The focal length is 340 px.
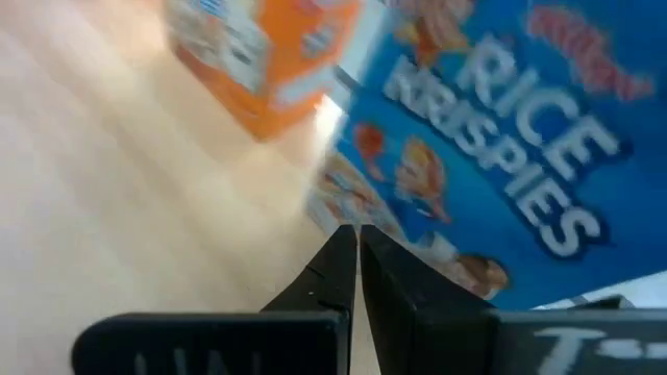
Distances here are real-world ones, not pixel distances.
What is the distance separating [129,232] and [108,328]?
0.326ft

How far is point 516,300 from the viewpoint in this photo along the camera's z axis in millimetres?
87

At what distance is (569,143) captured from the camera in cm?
6.3

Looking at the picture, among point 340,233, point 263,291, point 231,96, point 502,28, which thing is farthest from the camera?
point 231,96

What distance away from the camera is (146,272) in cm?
11.6

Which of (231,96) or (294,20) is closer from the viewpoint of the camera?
(294,20)

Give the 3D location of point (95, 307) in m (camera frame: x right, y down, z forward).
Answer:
(-0.074, 0.039, 0.106)

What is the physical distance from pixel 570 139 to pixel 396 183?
0.046 m

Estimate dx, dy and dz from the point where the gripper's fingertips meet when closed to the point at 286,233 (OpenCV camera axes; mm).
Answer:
(-29, 1, 30)

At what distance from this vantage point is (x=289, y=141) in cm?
16.4

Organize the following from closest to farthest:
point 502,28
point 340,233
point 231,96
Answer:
point 502,28 < point 340,233 < point 231,96

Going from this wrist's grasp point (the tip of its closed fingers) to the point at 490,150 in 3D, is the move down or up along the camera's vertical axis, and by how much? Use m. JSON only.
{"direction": "up", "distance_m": 0.026}

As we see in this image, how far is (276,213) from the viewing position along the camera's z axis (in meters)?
0.143

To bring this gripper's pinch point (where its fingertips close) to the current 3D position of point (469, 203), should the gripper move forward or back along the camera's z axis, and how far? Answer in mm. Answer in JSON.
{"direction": "back", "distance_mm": 25}

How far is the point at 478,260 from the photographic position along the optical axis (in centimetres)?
9.0

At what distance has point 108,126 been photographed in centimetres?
14.0

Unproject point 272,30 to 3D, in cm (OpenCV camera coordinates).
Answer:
(-1.9, -5.1, 11.2)

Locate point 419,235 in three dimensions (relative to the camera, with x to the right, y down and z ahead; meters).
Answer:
(0.027, 0.015, 0.103)

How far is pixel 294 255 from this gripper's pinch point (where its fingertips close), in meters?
0.038

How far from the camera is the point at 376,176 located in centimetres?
10.5

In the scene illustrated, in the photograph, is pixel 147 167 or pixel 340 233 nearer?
pixel 340 233

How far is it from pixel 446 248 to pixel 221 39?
0.371 feet

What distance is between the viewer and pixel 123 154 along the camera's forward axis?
0.135 m

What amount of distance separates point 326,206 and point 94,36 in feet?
0.459

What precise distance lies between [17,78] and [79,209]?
0.068 m

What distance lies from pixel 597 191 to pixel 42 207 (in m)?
0.159
